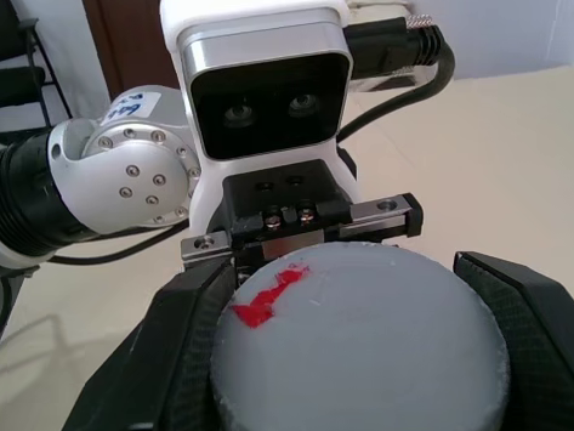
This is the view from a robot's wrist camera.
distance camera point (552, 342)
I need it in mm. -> 63 millimetres, roughly.
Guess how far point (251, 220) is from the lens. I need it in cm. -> Roughly 13.5 centimetres.
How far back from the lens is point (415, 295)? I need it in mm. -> Roughly 81 millimetres from the viewpoint.
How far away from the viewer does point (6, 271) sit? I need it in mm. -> Maybe 255 millimetres.
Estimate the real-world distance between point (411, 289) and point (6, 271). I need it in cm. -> They're about 24.0 centimetres apart.
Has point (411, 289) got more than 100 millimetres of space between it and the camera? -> No
